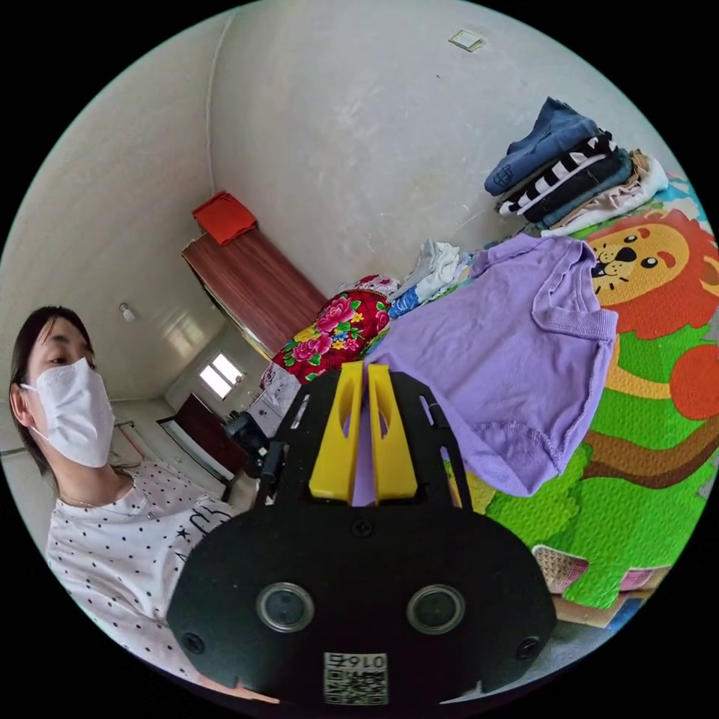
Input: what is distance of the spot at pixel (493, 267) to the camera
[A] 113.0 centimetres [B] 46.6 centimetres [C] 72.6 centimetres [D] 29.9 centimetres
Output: B
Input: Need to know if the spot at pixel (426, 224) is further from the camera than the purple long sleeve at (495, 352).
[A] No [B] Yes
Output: B
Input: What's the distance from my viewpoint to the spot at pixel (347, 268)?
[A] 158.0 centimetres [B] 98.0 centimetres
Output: A
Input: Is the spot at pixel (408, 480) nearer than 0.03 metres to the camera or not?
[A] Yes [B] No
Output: B
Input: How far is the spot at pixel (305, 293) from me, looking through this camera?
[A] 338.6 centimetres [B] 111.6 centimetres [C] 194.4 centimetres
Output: C
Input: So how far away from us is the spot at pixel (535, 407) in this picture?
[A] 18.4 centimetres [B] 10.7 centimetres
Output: A
